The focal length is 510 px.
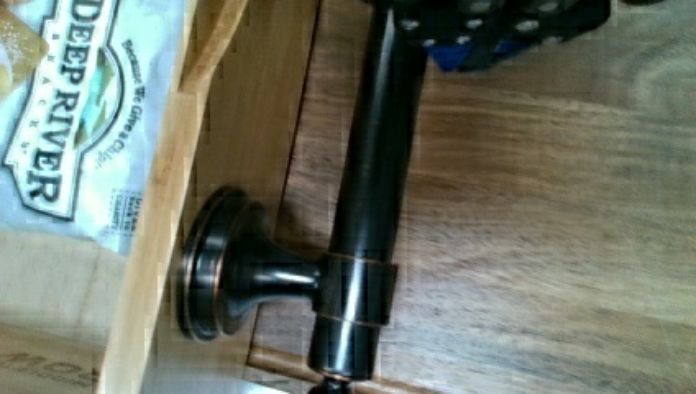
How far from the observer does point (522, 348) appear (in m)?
0.215

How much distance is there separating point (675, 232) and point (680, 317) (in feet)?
0.115

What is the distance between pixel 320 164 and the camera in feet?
0.754

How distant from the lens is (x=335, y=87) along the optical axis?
23.5cm

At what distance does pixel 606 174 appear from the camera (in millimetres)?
220

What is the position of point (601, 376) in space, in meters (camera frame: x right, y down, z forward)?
(0.101, 0.076, 0.209)

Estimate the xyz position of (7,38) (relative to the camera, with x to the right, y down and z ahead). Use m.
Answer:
(-0.152, -0.067, 0.220)

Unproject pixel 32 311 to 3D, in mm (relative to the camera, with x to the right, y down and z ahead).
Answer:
(-150, 55, 235)

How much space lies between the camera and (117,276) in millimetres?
233

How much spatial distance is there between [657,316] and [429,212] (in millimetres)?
102

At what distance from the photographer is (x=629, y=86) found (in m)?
0.224

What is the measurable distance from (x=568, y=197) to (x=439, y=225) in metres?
0.057

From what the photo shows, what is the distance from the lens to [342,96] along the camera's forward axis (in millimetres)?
234

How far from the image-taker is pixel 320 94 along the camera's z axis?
0.235 metres

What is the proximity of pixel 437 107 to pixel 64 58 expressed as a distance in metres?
0.164

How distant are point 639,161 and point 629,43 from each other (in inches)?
2.11

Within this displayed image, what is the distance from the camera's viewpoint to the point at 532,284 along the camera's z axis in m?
0.218
